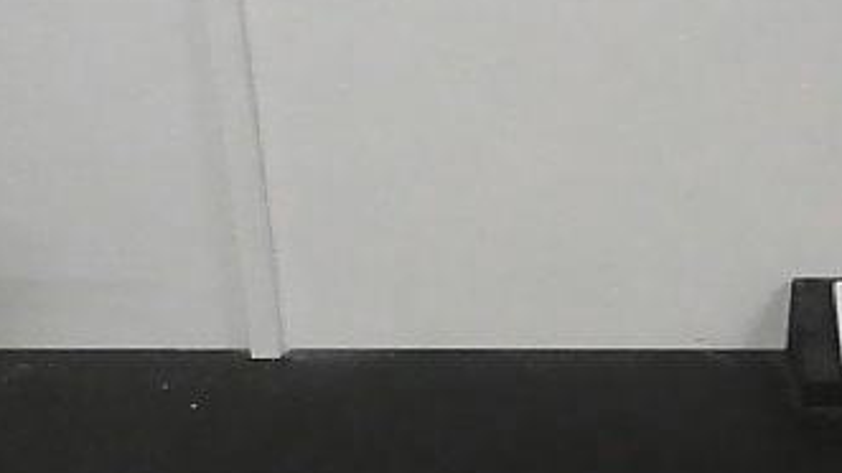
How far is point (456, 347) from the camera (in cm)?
105.2
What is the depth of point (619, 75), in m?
0.955
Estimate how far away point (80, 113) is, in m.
0.977
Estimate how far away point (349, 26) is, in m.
0.936
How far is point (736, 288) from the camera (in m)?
1.028
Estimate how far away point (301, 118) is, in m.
0.963
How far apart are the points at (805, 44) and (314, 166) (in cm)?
39.1
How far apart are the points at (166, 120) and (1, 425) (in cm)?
26.7
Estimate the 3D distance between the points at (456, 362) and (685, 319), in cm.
19.2
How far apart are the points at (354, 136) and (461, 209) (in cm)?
10.2
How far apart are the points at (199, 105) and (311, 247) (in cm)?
14.1
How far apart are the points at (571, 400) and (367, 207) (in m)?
0.224
